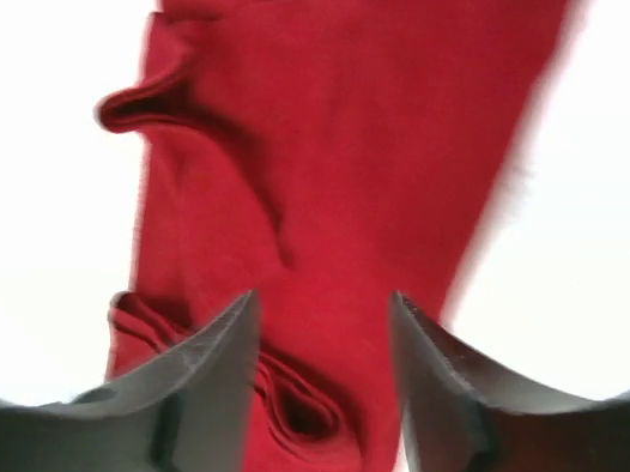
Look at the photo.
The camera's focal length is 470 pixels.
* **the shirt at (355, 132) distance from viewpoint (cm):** 22.2
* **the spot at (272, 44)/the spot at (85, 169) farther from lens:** spot at (85, 169)
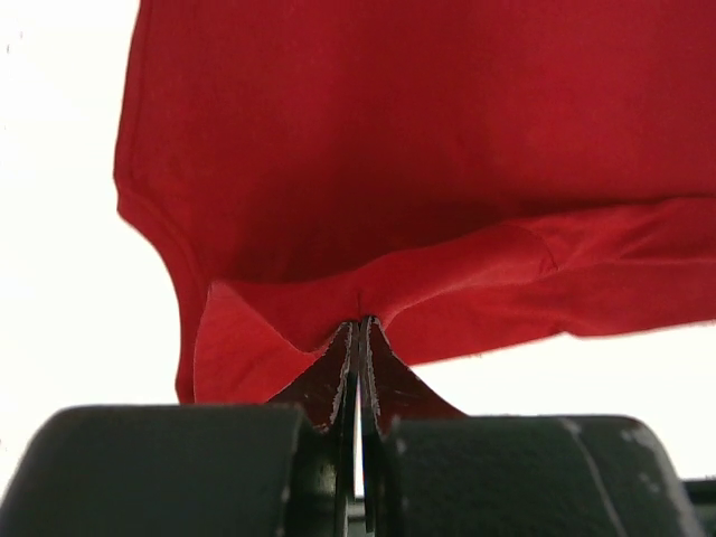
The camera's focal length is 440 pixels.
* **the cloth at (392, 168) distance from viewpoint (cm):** 28.7
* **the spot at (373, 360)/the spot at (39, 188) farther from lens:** spot at (39, 188)
